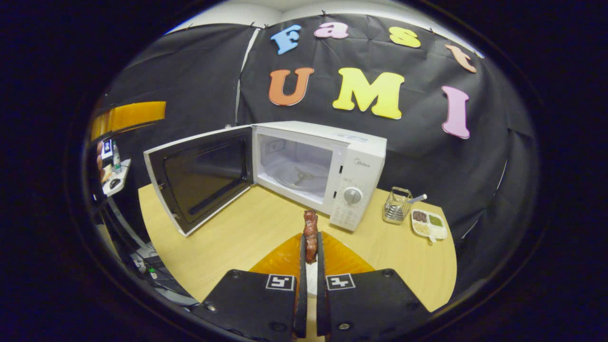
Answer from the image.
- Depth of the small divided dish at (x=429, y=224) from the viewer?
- 37.7cm.
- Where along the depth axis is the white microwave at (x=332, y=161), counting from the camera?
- 37.0cm.
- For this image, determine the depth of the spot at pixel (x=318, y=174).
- 61.2cm.
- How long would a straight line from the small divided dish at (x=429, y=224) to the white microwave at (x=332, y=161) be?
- 44.0cm.
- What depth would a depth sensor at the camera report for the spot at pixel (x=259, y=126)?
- 47.1cm.
